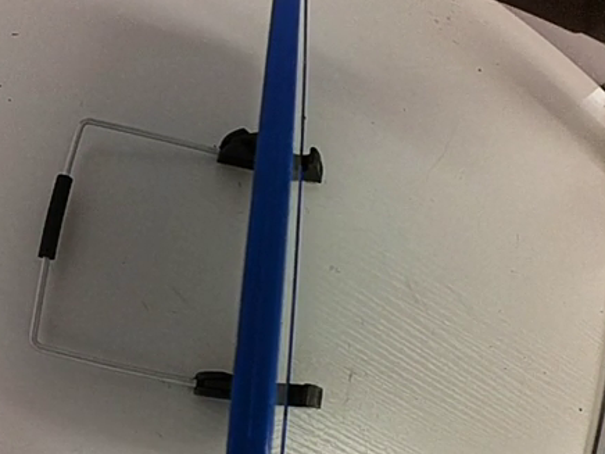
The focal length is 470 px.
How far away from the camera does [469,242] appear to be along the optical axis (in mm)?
373

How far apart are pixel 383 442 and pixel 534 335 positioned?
0.555 ft

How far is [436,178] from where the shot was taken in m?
0.389

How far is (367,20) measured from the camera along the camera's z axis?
45.7 cm

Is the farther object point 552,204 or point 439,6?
point 439,6

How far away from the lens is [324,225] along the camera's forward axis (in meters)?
0.333

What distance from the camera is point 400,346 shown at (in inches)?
12.34

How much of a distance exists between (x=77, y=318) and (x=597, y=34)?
1.026 feet

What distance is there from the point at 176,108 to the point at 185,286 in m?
0.137

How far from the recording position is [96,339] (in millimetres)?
251

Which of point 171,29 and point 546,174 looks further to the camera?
point 546,174

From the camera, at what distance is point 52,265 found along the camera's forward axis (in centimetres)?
25.9

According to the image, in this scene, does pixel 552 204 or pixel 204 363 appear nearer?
pixel 204 363

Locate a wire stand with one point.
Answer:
(56,217)

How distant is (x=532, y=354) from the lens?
34.9 centimetres

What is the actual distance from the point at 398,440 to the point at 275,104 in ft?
0.888

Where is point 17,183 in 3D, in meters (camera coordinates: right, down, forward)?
(-0.187, -0.031, 0.272)

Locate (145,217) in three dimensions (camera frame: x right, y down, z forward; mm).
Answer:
(-101, -7, 293)
